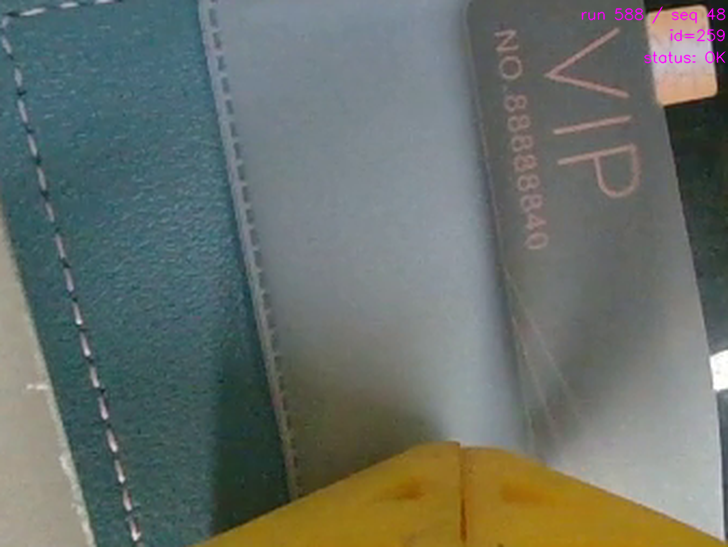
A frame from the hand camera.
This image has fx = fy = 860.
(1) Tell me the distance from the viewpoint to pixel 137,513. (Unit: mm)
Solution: Approx. 82 millimeters
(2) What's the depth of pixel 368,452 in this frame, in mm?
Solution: Approx. 87 millimeters
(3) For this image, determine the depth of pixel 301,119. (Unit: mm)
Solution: Approx. 83 millimeters
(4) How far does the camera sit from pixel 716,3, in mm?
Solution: Approx. 92 millimeters
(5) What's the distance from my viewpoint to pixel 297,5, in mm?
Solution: Approx. 83 millimeters
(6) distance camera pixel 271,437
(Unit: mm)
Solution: Approx. 84 millimeters
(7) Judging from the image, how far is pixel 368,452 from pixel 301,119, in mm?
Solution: Approx. 34 millimeters
